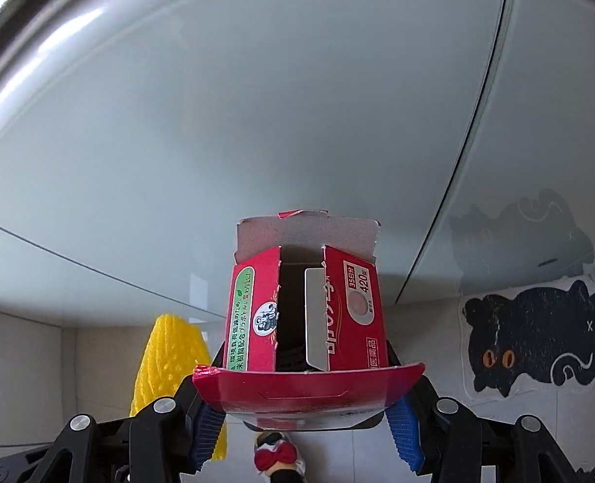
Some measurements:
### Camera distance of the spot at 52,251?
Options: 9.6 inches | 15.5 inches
9.6 inches

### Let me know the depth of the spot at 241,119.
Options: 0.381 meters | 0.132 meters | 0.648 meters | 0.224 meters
0.132 meters

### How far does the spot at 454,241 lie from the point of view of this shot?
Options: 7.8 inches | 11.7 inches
11.7 inches

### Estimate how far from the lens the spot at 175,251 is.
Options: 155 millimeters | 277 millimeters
277 millimeters

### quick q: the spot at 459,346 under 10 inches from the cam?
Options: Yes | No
No

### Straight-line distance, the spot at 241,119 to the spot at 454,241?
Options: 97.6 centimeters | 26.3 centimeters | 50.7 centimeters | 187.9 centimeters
26.3 centimeters

